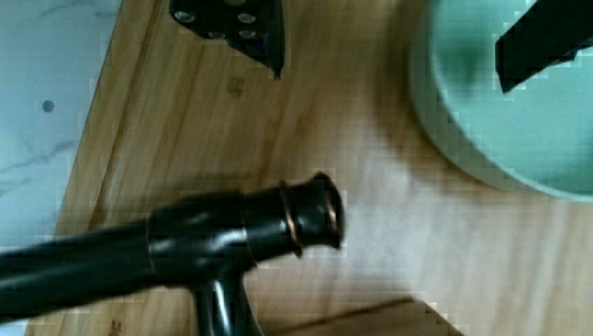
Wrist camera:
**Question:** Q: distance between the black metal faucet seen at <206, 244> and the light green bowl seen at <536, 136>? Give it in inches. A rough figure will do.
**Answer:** Roughly 6 in

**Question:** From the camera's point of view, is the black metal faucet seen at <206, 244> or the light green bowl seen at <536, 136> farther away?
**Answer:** The light green bowl

